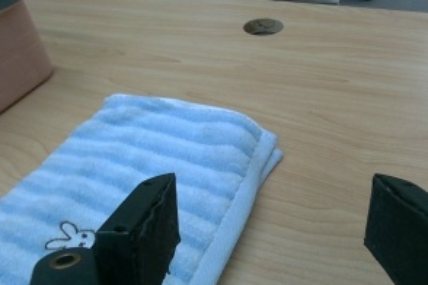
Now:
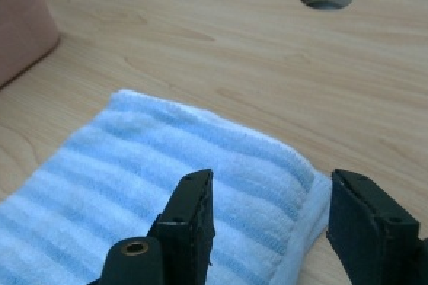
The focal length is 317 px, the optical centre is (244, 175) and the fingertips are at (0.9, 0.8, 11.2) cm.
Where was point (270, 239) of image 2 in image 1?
[234, 167]
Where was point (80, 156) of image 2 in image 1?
[86, 141]
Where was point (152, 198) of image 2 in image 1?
[145, 157]
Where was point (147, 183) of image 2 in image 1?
[141, 149]
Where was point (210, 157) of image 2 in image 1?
[186, 128]
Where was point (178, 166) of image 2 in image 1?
[163, 136]
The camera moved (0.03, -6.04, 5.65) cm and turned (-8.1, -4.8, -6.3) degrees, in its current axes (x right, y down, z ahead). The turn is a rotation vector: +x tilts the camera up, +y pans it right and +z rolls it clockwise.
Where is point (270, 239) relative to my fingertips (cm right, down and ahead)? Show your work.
Same point in image 1: (234, 167)
Lens distortion: small
Corrected for the turn = (234, 167) rotated by (8.1, 4.8, 6.3) degrees = (264, 122)
Shift in y = 122 - 239 = -117 px
Pixels from centre = 122 - 175 = -53 px
Depth = (focal length × move down - pixels from centre × move ahead) / shift = (317 × (-6.04) - (-53) × 5.65) / (-117) = (-1914.68 - (-299.45)) / (-117) = -1615.23 / (-117) = 13.8 cm
Right of the camera = (x - centre x) × depth / focal length = (270 - 244) × 13.8 / 317 = 1.1 cm
Down from the camera = (y - centre y) × depth / focal length = (239 - 175) × 13.8 / 317 = 2.8 cm
Offset = (right, down, depth) - fingertips = (1.1, 2.8, 13.8) - (0.9, 0.8, 11.2) = (0.2, 2.0, 2.6) cm
If I closed now, would that point be between the fingertips? no
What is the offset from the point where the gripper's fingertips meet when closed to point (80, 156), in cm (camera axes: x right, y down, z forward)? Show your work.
Same point in image 1: (86, 141)
Lens distortion: small
Corrected for the turn = (86, 141) rotated by (8.1, 4.8, 6.3) degrees = (121, 81)
Shift in y = 81 - 156 = -75 px
Pixels from centre = 81 - 175 = -94 px
Depth = (focal length × move down - pixels from centre × move ahead) / shift = (317 × (-6.04) - (-94) × 5.65) / (-75) = (-1914.68 - (-531.1)) / (-75) = -1383.58 / (-75) = 18.4 cm
Right of the camera = (x - centre x) × depth / focal length = (80 - 244) × 18.4 / 317 = -9.5 cm
Down from the camera = (y - centre y) × depth / focal length = (156 - 175) × 18.4 / 317 = -1.1 cm
Offset = (right, down, depth) - fingertips = (-9.5, -1.1, 18.4) - (0.9, 0.8, 11.2) = (-10.4, -1.9, 7.2) cm
If I closed now, would that point be between the fingertips? no
